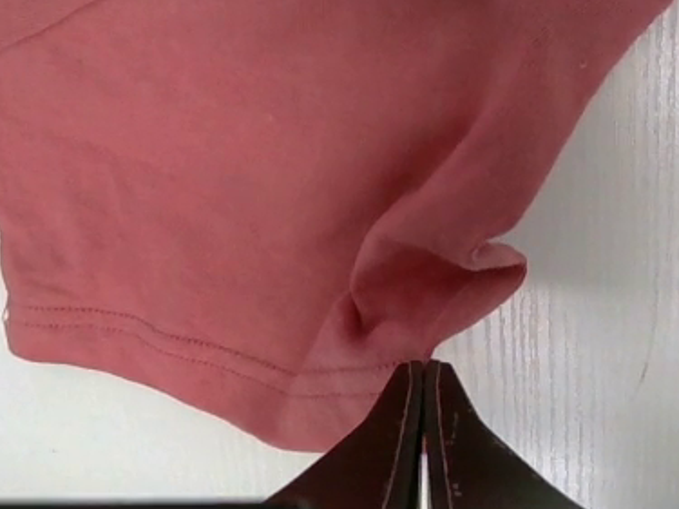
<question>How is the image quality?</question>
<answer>The image is a little soft, but the main details are clear.</answer>
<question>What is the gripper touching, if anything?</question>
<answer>The edge of the red fabric</answer>
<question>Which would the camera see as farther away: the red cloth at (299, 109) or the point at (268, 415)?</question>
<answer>the point at (268, 415)</answer>
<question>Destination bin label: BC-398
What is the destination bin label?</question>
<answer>BC-398</answer>
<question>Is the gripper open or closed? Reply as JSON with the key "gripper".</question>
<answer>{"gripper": "closed"}</answer>
